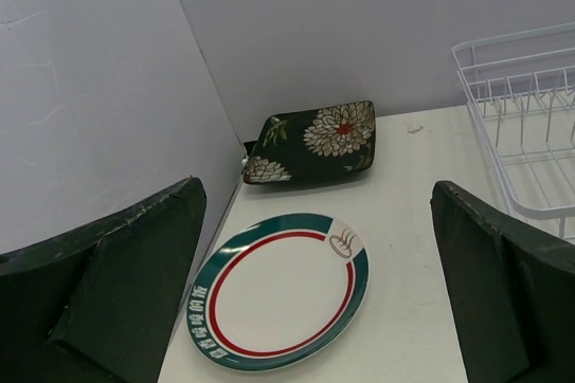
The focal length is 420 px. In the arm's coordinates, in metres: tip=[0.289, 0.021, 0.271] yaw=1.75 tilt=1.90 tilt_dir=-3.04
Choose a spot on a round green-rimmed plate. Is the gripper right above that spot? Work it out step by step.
Round green-rimmed plate: at (277, 293)
Going straight down, the gripper lands: below the picture
Offset right in the picture ≈ -0.112 m
Offset up in the picture ≈ 0.175 m
Picture right, in the arm's axes = (cos(yaw), sin(yaw)) = (cos(1.75), sin(1.75)) = (-0.178, 0.984)
Picture up, in the arm's axes = (-sin(yaw), cos(yaw)) = (-0.984, -0.178)
Move = offset right × picture right + offset up × picture up = -0.112 × (-0.178, 0.984) + 0.175 × (-0.984, -0.178) = (-0.152, -0.141) m
New position = tip + move = (0.289, 0.021) + (-0.152, -0.141) = (0.137, -0.120) m
Distance to move = √((-0.152)² + (-0.141)²) = 0.207 m
Lined up (within 0.02 m)? 0.207 ≥ 0.02, so no
